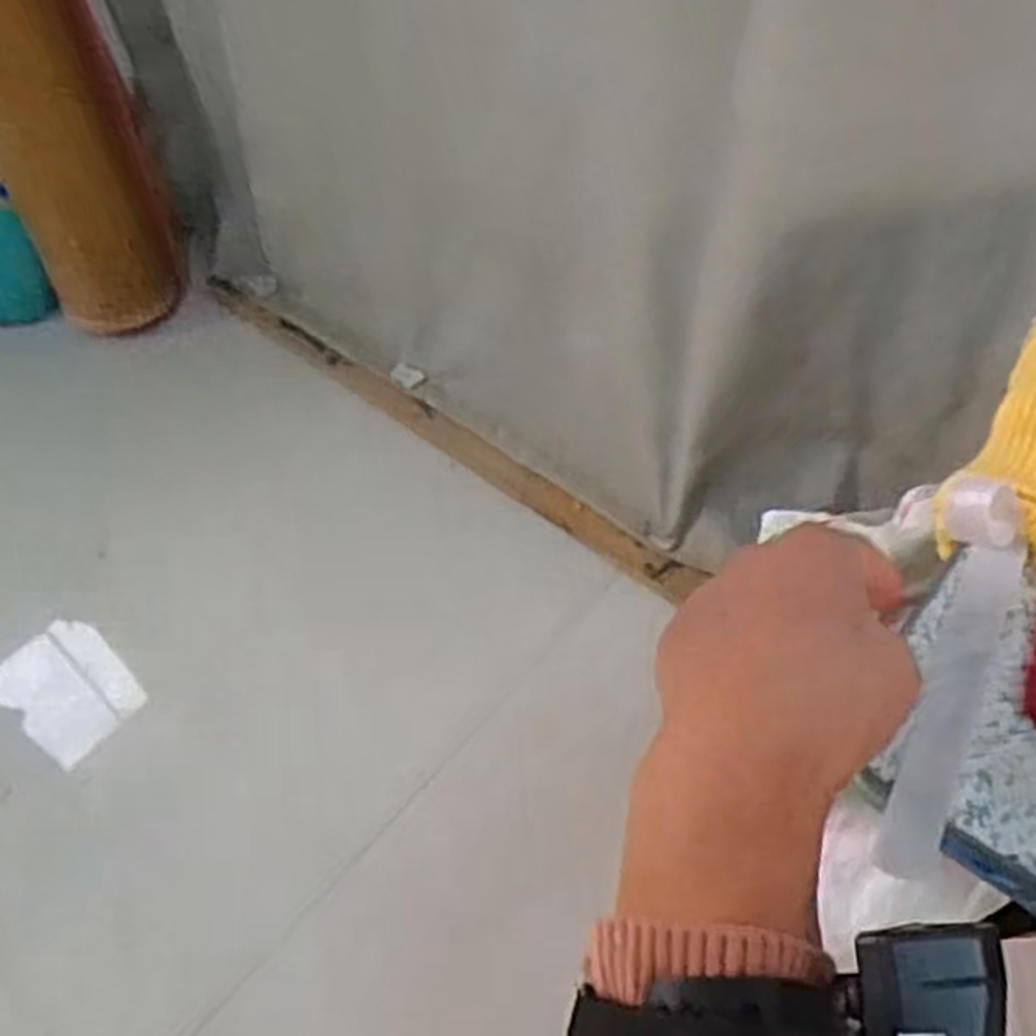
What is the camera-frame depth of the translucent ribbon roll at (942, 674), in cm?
40.2
